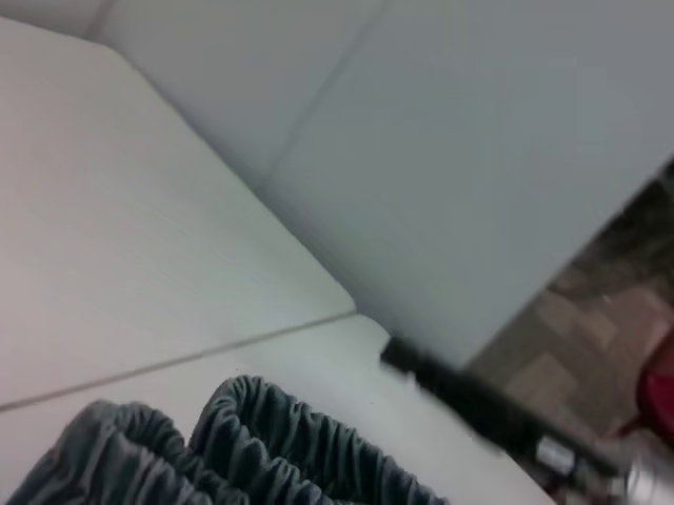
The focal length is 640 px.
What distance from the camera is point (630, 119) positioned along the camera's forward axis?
67.6 cm

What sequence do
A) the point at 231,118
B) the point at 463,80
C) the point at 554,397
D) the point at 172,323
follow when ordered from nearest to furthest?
1. the point at 172,323
2. the point at 463,80
3. the point at 231,118
4. the point at 554,397

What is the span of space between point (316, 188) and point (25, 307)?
456 mm

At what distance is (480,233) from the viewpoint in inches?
29.96

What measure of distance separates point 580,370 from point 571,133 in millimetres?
2647

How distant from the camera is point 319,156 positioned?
85.1 centimetres

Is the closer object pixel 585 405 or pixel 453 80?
pixel 453 80

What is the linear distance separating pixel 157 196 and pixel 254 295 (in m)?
0.16

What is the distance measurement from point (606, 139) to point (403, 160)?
0.748 feet

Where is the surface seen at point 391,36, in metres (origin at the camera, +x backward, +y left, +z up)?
(-0.784, -0.075, 0.267)

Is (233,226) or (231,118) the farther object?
(231,118)

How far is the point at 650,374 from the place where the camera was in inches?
52.23

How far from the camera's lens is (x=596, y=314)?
325.3 cm

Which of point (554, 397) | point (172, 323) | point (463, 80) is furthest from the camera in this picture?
point (554, 397)

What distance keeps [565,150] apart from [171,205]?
0.44 metres

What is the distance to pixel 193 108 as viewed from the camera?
942 millimetres

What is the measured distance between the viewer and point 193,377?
20.26 inches

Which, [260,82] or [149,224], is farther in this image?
[260,82]

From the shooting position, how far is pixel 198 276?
634mm

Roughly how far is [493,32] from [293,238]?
34.2 centimetres

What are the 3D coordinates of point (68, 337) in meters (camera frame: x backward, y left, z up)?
(-0.473, 0.190, -0.060)

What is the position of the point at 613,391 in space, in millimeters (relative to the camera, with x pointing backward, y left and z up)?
(-3091, -1355, -652)

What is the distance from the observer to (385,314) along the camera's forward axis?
833mm
